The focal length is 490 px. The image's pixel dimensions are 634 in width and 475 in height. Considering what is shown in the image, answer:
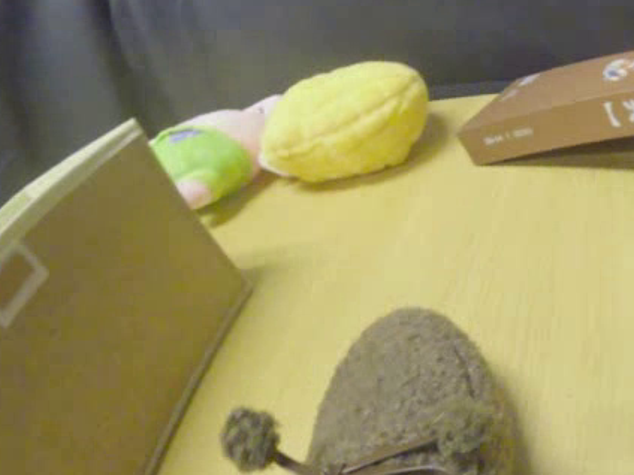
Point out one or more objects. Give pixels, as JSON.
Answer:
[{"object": "storage box", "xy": [54, 360]}]

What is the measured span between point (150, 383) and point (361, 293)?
0.510 feet

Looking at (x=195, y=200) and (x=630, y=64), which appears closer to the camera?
(x=630, y=64)

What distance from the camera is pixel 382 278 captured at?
1.098 ft

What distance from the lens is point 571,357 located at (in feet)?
0.702

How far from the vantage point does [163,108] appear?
92.3 centimetres

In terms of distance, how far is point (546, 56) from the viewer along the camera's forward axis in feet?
2.074

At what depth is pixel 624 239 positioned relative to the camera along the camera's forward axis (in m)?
0.266

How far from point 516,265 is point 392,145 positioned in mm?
201

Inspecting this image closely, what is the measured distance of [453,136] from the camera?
484mm

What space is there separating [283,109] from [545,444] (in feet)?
1.342

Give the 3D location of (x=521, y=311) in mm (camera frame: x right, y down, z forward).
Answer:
(114, 46, 255)

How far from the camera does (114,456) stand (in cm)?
25.1

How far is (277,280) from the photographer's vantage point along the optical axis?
391 mm

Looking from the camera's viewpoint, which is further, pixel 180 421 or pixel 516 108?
pixel 516 108

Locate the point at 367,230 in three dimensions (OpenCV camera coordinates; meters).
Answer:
(0.039, -0.006, 0.392)

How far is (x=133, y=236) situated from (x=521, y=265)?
243 mm

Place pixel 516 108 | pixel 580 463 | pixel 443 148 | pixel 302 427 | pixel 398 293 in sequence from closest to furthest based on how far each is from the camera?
pixel 580 463
pixel 302 427
pixel 398 293
pixel 516 108
pixel 443 148
